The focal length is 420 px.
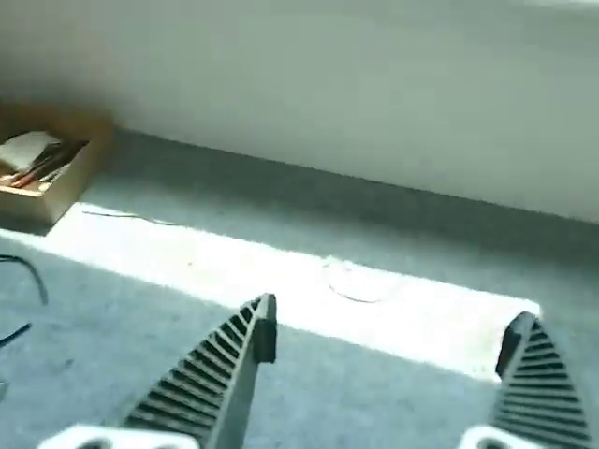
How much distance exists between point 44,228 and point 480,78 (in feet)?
1.665

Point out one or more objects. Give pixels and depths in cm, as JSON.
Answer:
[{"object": "wooden box", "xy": [47, 172], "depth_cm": 53.2}]

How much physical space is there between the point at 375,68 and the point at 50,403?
449 millimetres

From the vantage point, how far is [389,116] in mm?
490

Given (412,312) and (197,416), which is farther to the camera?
(412,312)

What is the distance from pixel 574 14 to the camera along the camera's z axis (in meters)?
0.369

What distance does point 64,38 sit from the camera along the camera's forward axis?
1.743ft

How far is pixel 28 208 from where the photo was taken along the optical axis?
48.9 centimetres

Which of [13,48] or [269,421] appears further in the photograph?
[13,48]

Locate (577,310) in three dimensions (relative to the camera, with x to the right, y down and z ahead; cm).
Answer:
(28.1, 8.9, 44.4)

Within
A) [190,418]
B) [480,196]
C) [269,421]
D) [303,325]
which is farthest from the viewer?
[480,196]

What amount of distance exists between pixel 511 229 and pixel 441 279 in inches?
4.73

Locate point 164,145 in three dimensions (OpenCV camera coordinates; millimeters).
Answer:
(-200, -110, 583)

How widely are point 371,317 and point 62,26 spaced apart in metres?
0.506

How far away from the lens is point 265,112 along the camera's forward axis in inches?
20.90

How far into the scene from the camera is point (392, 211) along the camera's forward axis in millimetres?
519

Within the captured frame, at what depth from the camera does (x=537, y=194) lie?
51.6 cm

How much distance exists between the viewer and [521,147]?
476 mm
